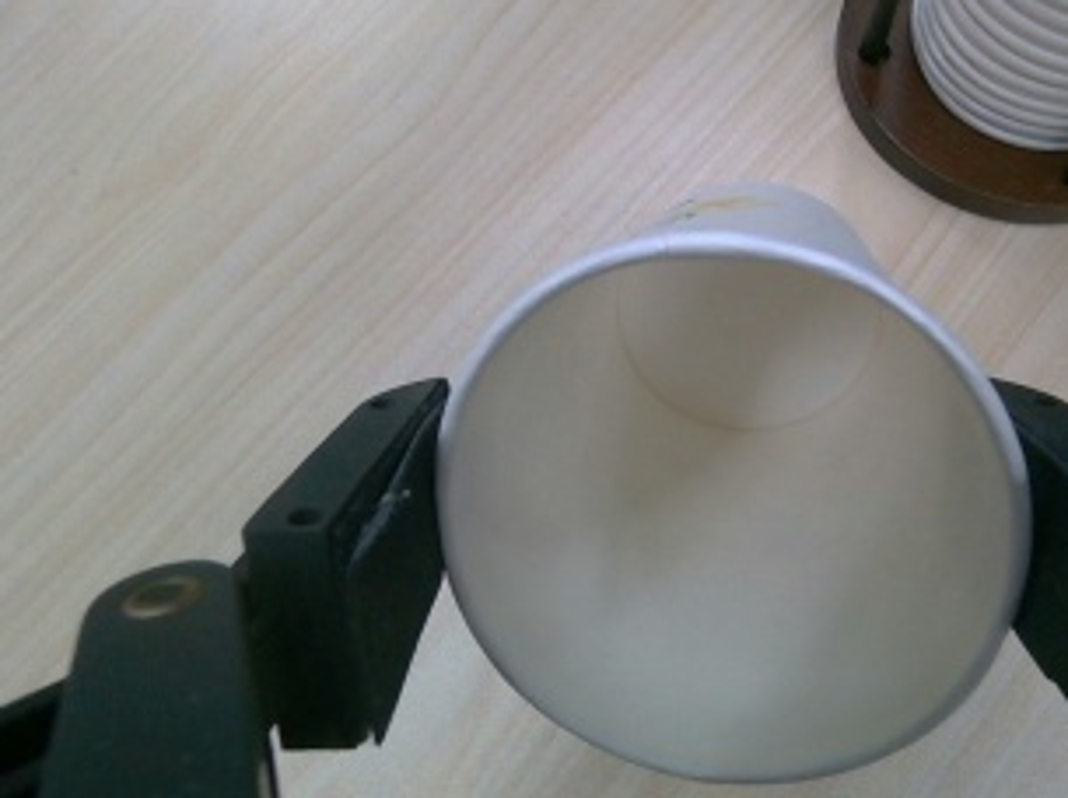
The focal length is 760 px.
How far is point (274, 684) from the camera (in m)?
0.069
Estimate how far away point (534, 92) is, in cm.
22.3
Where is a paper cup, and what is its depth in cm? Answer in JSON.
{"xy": [737, 526], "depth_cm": 12.1}
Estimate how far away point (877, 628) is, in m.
0.092
